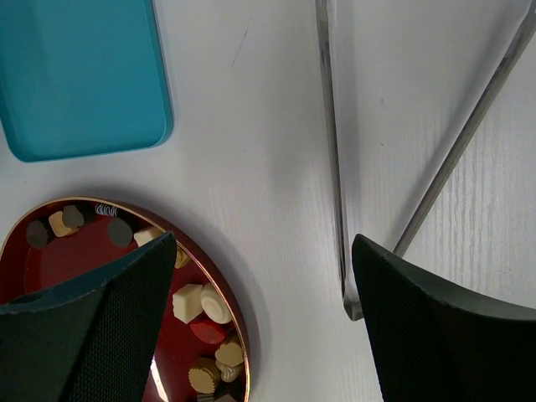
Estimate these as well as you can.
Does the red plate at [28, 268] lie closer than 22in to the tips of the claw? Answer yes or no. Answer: Yes.
